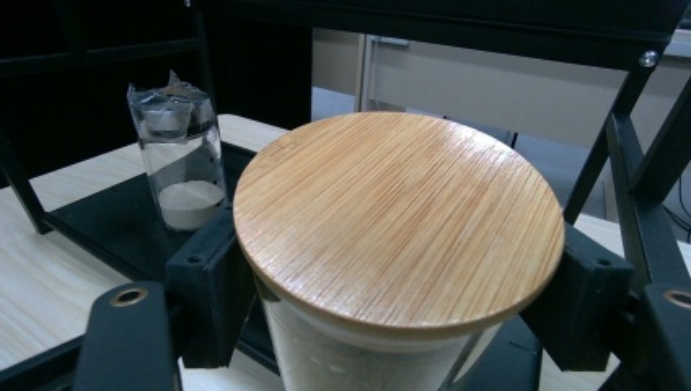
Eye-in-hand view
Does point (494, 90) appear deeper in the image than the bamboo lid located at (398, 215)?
yes
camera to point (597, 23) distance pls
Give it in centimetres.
Point (597, 23) sits about 20.4 centimetres away.
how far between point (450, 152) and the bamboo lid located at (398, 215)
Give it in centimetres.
approx 2.3 centimetres
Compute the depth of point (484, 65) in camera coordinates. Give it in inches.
Roughly 55.3 inches from the viewpoint.
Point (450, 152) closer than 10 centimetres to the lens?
yes
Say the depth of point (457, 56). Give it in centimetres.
It's about 144.3 centimetres away.
